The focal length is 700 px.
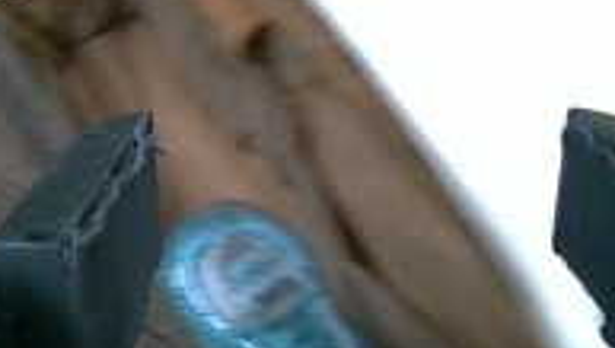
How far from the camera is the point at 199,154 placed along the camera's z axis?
9.40 inches

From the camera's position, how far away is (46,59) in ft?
0.781

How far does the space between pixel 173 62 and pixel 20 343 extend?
18.2 cm

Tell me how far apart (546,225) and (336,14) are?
130 millimetres

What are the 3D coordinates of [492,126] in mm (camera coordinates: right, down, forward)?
(65, -17, 244)

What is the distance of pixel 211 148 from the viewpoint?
9.36 inches

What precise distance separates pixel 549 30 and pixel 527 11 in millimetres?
11

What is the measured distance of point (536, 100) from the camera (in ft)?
0.807

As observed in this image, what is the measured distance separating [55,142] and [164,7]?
0.211ft

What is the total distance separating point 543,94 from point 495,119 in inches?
0.80

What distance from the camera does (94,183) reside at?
0.079 metres

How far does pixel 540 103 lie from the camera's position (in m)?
0.246

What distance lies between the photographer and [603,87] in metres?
0.247

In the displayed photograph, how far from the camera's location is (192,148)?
24.0 centimetres

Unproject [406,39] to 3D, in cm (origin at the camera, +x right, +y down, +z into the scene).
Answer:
(3.7, -5.1, 25.8)

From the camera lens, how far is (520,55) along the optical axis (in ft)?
0.829

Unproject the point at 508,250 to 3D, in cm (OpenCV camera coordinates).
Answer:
(2.7, 1.0, 9.6)
